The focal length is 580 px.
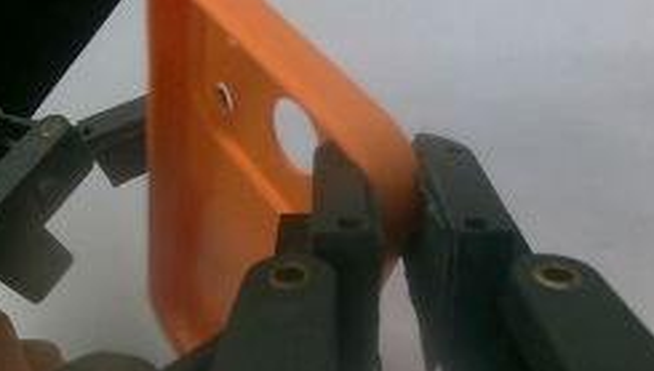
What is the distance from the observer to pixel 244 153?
15.2 centimetres

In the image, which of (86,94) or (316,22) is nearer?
(316,22)

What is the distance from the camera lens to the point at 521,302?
0.07m

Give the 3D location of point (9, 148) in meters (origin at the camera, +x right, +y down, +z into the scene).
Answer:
(-0.098, -0.012, 0.179)

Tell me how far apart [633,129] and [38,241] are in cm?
21.7

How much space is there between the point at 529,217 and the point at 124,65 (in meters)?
0.34

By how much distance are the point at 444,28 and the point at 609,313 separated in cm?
26.5

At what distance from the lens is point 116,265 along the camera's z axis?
13.23 inches

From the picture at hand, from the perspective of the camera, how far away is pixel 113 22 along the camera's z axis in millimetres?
501

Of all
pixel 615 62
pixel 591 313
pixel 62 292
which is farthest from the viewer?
pixel 62 292

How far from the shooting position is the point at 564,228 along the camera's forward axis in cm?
22.2

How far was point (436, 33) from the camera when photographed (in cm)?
30.7

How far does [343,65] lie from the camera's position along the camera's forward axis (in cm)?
32.9

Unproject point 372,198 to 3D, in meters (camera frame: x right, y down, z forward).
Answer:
(0.007, 0.002, 0.088)

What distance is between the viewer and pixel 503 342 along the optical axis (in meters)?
0.08

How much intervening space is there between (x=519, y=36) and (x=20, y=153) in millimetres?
224

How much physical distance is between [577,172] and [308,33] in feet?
0.64

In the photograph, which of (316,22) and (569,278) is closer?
(569,278)

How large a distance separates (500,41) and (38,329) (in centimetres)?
30.1

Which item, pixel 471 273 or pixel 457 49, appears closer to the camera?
pixel 471 273

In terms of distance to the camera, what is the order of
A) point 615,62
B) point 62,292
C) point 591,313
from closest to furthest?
1. point 591,313
2. point 615,62
3. point 62,292

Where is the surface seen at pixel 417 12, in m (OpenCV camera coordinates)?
(0.052, -0.098, 0.321)

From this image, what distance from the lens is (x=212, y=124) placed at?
6.25 inches
